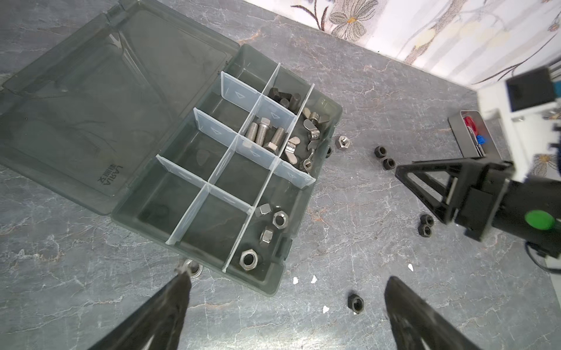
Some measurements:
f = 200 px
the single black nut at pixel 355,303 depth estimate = 303 mm
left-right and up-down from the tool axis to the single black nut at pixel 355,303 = right: 108 mm and down: 217 mm
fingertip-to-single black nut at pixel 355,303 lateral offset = right: 108 mm
